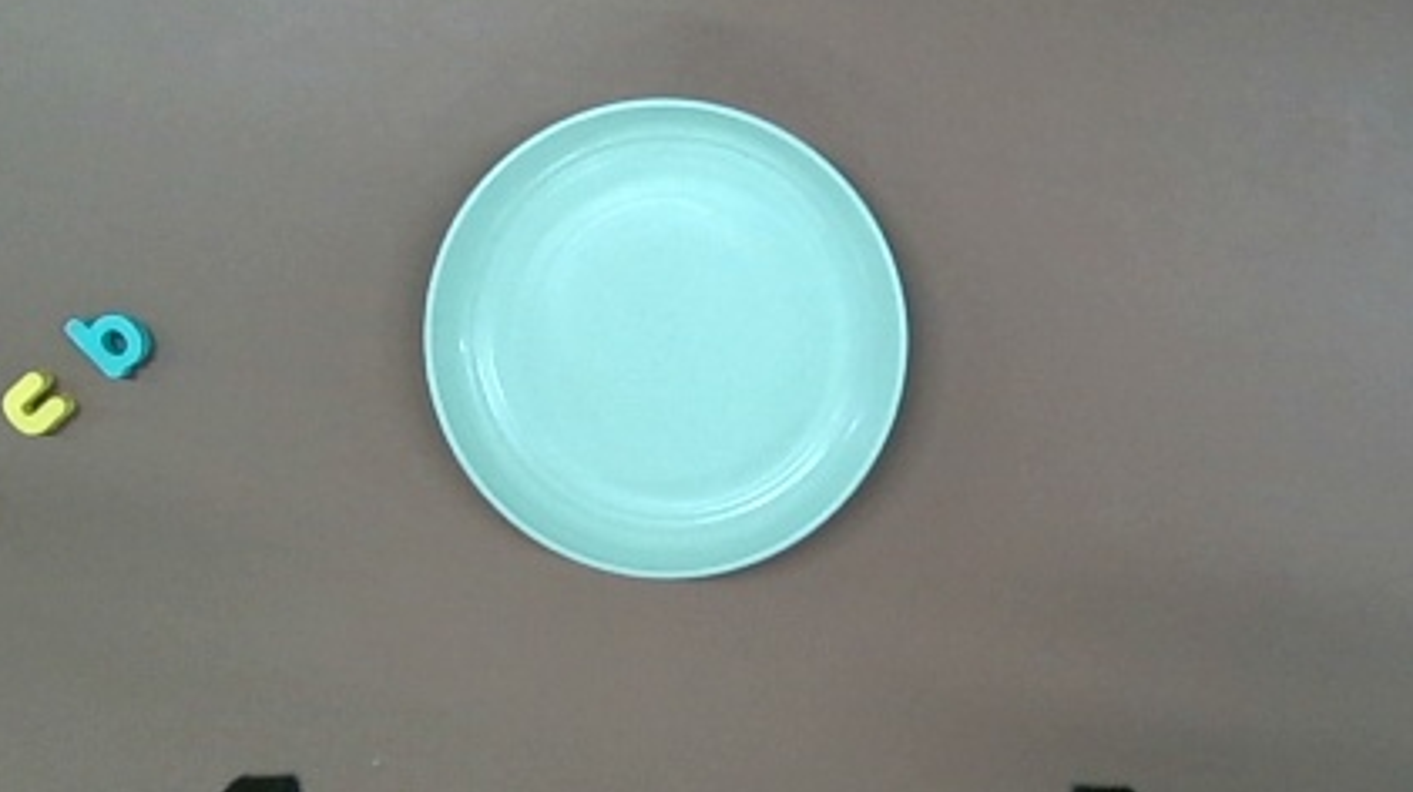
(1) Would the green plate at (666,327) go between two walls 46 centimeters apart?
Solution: Yes
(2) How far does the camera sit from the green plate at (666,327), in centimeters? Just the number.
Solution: 55.2
